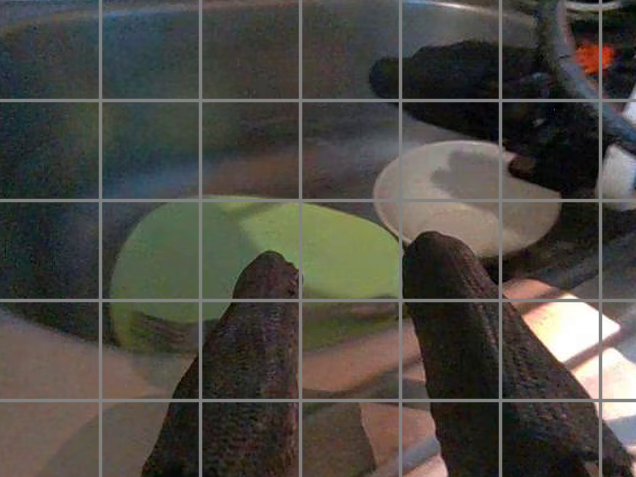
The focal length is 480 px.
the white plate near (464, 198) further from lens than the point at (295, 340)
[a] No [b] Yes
[b]
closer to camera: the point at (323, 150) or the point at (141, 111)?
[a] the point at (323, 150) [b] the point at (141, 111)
[b]
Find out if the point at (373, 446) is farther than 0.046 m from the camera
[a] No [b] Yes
[b]
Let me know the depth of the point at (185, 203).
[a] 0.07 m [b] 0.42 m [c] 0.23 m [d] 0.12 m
[b]
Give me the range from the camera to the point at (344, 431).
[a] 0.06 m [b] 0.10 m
[b]
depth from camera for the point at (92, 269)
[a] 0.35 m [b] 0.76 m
[a]
